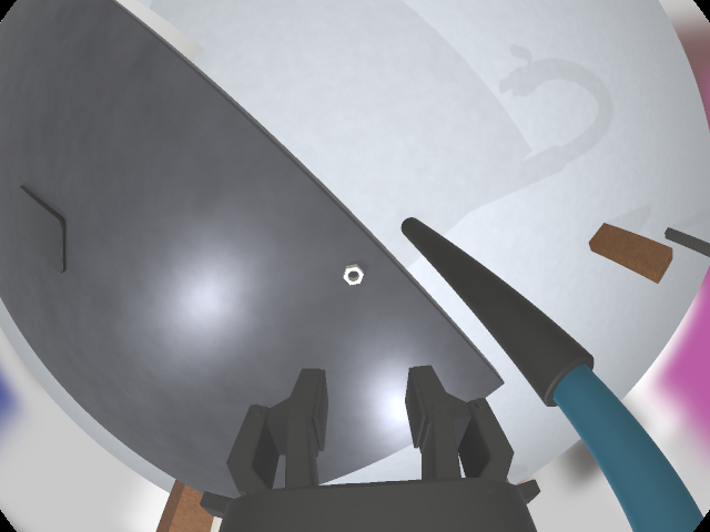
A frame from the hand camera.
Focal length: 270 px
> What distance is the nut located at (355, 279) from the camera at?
19.7 centimetres.
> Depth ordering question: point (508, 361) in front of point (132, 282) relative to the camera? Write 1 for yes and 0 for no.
0
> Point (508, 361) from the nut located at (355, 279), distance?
169.1 centimetres.
